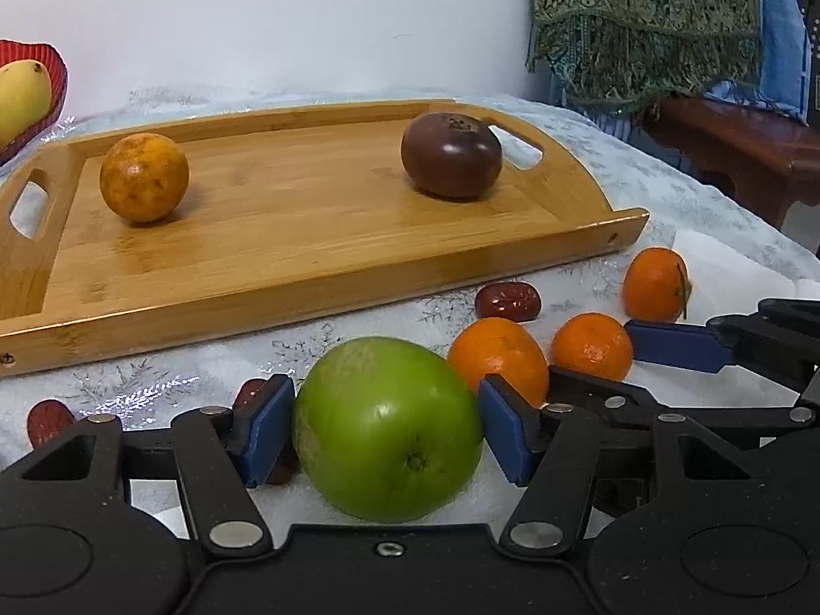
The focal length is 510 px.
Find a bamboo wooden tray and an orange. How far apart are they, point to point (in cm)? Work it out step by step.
Bamboo wooden tray: pixel (302, 218), depth ~ 28.9 cm
Orange: pixel (493, 345), depth ~ 17.9 cm
Gap across the image ~ 10.2 cm
Depth gap = 28.9 - 17.9 = 11.0 cm
Straight-line distance = sqrt(gap across the image**2 + depth gap**2) = sqrt(10.2**2 + 11.0**2) = 15.0 cm
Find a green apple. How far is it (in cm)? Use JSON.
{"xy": [385, 423], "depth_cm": 11.9}
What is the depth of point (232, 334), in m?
0.211
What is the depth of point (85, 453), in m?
0.083
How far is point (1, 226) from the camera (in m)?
0.210
